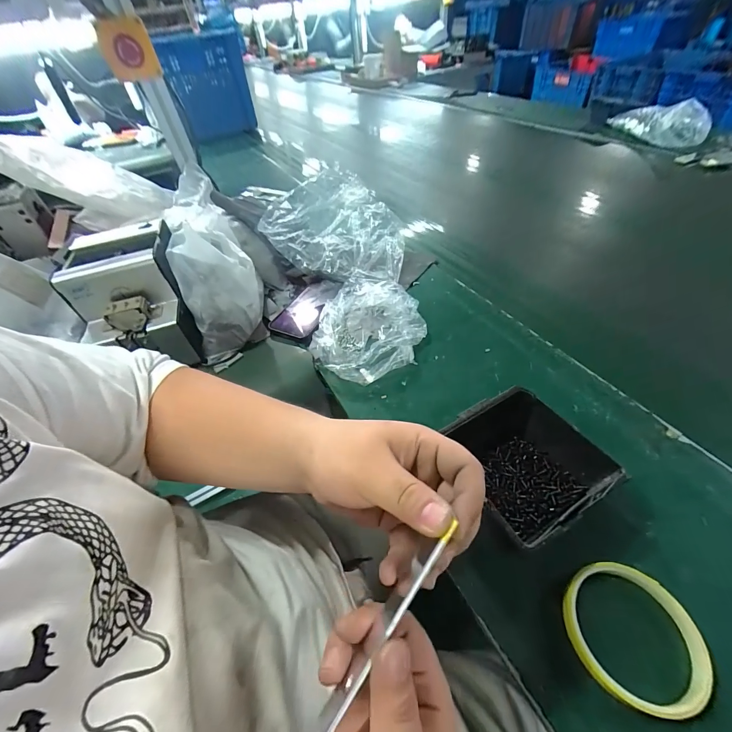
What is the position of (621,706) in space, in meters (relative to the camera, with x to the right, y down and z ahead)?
(0.176, 0.235, 0.234)

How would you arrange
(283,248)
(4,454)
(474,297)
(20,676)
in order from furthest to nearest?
1. (283,248)
2. (474,297)
3. (4,454)
4. (20,676)

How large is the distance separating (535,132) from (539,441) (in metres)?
1.343

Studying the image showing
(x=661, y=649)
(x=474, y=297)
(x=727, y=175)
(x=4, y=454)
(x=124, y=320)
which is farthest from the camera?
(x=727, y=175)

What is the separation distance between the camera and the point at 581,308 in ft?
4.245

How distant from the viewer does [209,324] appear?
47.2 cm

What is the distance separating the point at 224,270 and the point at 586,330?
53.14 inches

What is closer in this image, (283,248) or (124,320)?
(124,320)

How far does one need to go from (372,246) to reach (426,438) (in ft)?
1.817

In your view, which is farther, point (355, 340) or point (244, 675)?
point (355, 340)

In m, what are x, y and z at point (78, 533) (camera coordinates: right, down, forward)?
(-0.158, 0.092, 0.187)

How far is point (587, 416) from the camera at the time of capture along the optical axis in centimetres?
38.9

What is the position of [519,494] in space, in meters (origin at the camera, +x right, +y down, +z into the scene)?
(0.145, 0.122, 0.322)

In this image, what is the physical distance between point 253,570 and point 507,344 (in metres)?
0.402

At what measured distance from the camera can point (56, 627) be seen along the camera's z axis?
0.520 ft

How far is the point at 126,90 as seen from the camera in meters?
1.696

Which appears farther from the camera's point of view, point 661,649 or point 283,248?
point 283,248

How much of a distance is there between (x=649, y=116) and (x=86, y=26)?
213.8 centimetres

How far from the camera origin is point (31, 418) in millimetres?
208

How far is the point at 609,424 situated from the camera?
1.241 ft

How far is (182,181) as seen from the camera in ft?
2.288

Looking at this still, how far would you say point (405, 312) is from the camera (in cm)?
50.8

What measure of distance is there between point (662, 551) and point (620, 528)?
1.25 inches
